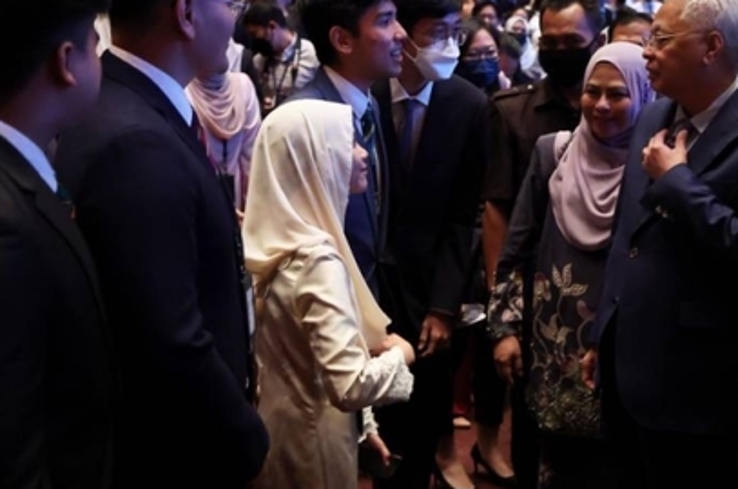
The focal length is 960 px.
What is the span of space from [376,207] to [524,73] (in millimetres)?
4861

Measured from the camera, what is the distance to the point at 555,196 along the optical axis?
8.63 ft

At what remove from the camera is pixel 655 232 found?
224 cm

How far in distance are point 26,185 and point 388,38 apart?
1.36 meters

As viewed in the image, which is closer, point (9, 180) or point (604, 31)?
point (9, 180)

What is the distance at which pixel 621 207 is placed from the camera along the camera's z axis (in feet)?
7.86

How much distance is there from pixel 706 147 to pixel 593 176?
0.39 meters

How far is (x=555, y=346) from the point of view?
2594mm

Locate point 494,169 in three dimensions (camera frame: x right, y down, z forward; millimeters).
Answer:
(424, -256, 3268)

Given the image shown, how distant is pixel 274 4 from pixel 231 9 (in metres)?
3.70

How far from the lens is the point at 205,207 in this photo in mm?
1682

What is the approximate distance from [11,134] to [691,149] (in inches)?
59.4

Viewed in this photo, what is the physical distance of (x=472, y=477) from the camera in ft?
12.5

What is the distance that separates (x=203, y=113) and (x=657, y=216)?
211 cm

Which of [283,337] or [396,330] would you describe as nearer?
[283,337]

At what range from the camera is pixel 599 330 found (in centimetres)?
237

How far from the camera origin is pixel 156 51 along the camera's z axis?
5.78 feet

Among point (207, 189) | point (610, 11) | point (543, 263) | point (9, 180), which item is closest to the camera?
point (9, 180)

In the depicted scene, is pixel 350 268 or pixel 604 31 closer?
pixel 350 268

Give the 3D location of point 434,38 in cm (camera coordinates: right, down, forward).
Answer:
(20, -63, 295)

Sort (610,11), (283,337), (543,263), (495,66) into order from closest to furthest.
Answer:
(283,337)
(543,263)
(495,66)
(610,11)

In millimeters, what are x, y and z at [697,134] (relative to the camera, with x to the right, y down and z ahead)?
(778, -260, 2282)

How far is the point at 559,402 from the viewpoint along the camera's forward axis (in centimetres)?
257
